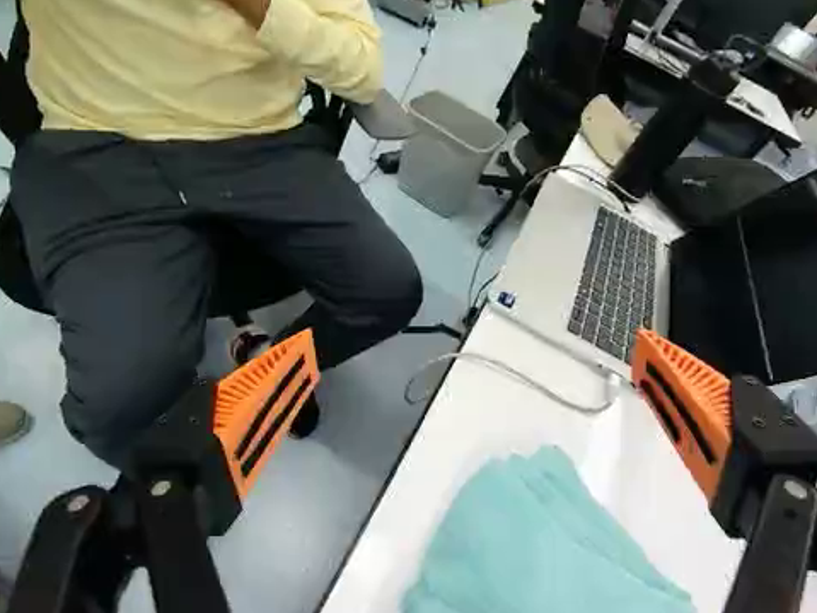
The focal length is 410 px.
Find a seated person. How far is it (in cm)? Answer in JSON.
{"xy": [188, 14], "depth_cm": 50.5}
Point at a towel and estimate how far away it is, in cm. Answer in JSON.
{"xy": [538, 560], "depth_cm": 28.6}
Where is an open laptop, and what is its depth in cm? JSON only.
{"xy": [621, 279], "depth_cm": 54.2}
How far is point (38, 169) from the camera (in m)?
0.54
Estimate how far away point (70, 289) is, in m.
0.49
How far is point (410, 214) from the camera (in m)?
1.63
